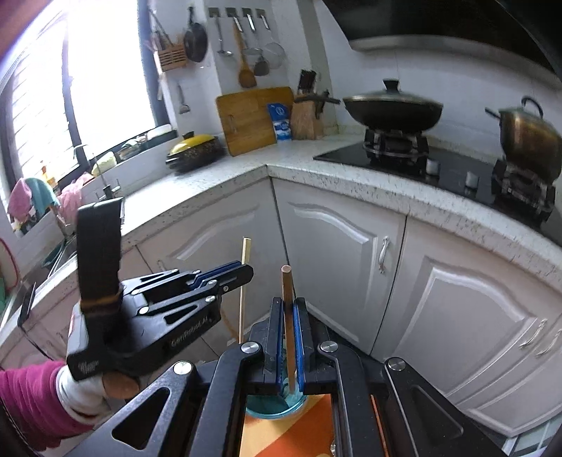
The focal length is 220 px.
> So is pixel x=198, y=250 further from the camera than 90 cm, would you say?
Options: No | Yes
No
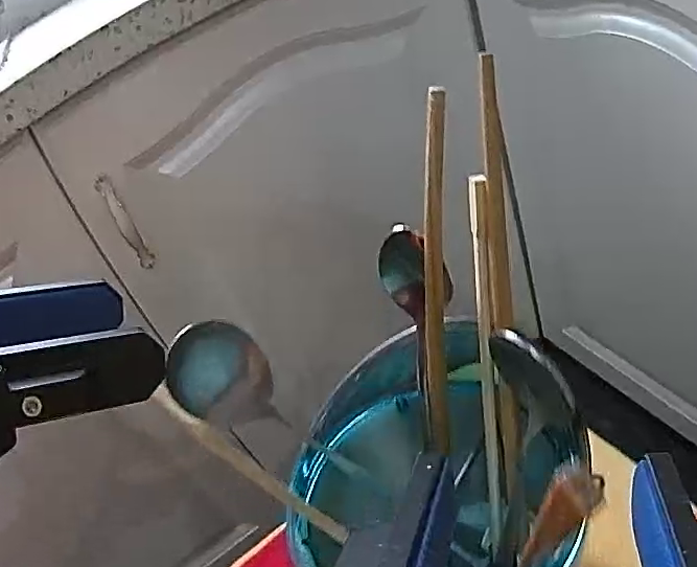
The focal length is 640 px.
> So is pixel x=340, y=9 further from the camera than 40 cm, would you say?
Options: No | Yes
Yes
